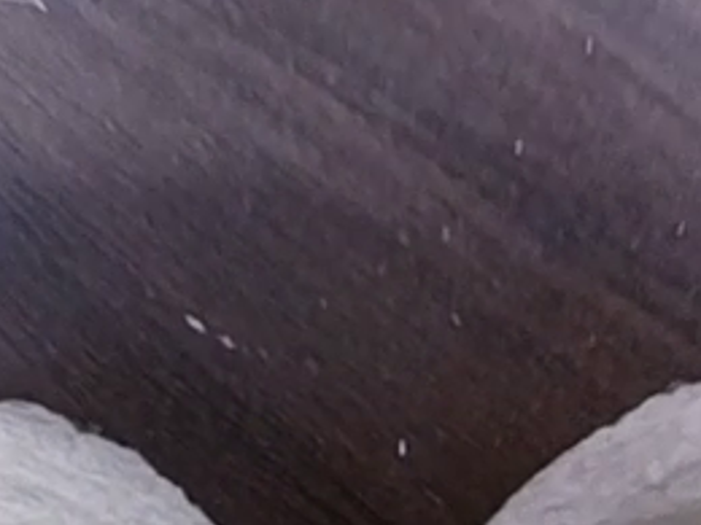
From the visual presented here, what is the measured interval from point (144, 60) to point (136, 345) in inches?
1.66

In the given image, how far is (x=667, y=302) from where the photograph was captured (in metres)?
0.118

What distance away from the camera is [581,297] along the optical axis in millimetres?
120

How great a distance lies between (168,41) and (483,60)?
0.046 metres

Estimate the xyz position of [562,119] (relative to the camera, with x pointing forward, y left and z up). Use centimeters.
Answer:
(12.2, -2.9, 2.0)

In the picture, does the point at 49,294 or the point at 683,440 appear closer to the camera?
the point at 683,440

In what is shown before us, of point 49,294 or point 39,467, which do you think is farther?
point 49,294

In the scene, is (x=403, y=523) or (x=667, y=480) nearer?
(x=667, y=480)

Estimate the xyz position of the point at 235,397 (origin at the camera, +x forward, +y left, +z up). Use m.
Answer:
(0.127, 0.016, -0.019)

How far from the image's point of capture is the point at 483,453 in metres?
0.120

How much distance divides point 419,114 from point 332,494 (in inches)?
2.11

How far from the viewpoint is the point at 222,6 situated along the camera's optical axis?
131 mm

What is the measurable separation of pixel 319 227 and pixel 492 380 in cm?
3.2

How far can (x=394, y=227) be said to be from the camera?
0.408ft

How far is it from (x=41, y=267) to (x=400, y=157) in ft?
0.183

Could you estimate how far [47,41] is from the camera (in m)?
0.135

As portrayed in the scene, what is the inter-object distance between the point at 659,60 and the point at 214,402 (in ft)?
0.257

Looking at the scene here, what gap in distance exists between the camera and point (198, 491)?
0.127m

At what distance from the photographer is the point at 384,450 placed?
0.403 ft

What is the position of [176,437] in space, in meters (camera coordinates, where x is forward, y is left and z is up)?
(0.128, 0.025, -0.025)

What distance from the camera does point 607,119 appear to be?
0.121 m
